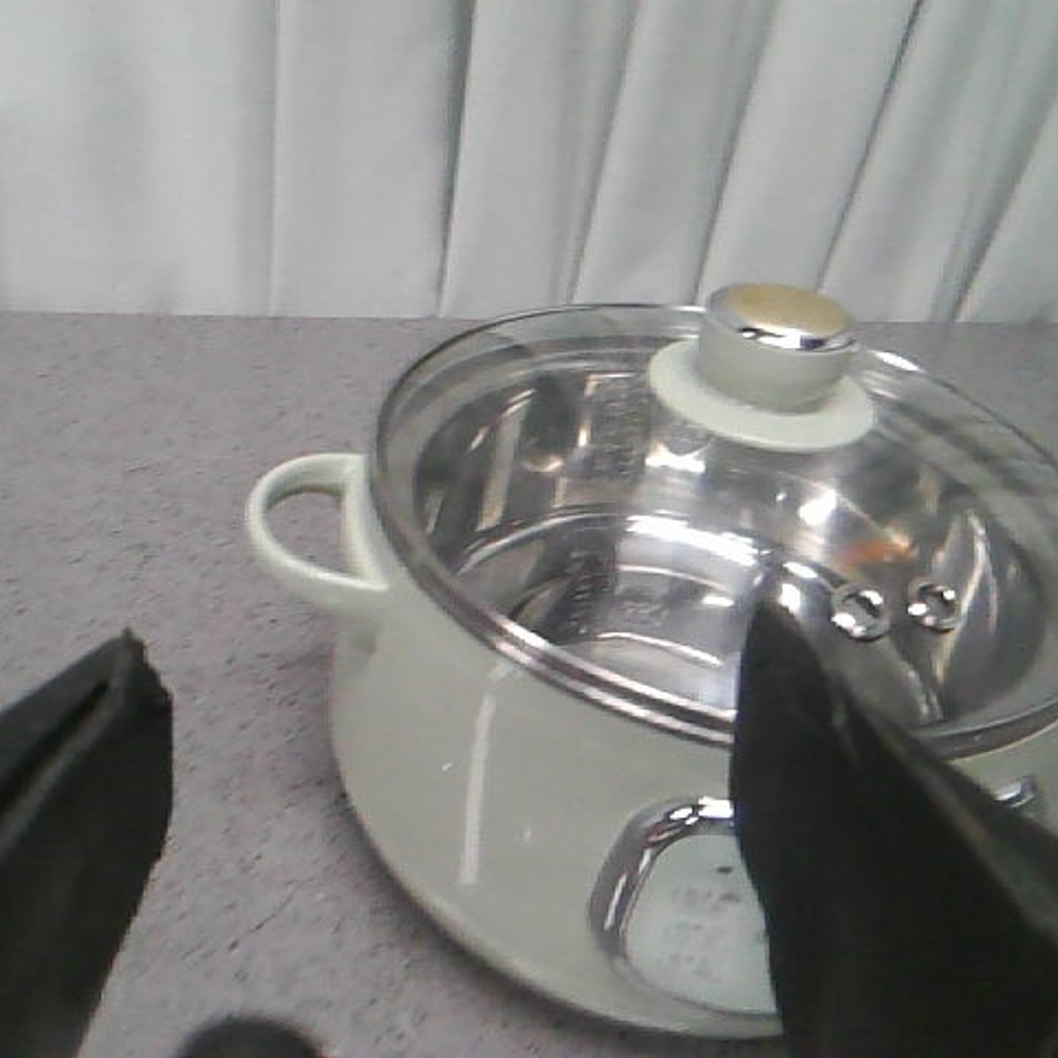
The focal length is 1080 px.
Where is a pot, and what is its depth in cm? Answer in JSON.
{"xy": [589, 486], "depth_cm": 43.5}
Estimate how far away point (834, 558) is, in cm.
42.1
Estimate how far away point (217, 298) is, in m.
0.71
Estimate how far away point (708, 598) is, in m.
0.45
